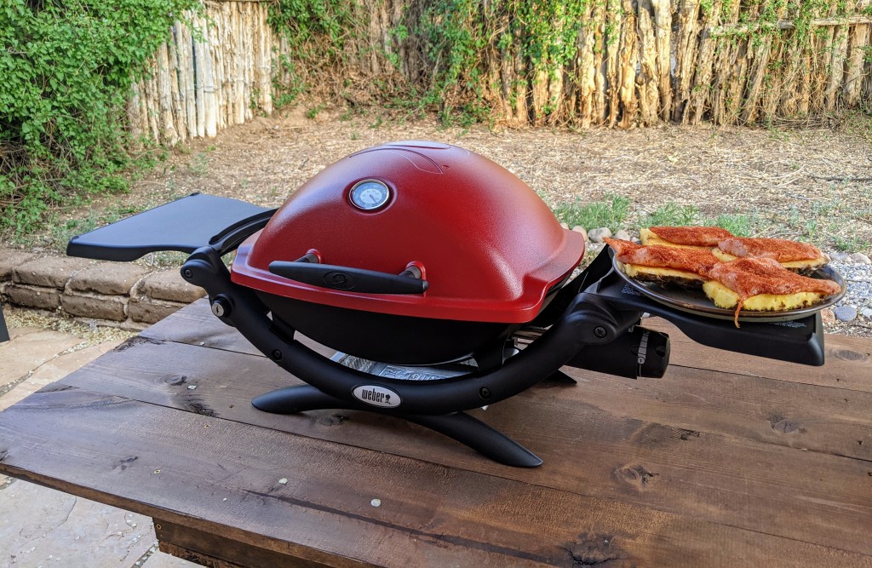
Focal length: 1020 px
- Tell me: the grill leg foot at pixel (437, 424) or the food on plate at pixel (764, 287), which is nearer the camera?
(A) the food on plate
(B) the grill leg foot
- A
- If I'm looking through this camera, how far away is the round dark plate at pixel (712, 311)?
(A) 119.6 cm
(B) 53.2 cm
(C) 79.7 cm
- A
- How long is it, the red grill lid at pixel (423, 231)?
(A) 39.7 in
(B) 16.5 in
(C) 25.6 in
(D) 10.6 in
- B
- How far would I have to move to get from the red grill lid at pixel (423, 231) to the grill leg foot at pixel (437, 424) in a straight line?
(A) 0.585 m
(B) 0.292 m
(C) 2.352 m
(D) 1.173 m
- B
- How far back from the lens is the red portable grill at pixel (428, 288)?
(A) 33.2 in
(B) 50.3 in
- B
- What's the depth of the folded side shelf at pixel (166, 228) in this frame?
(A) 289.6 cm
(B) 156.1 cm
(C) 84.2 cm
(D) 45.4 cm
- B
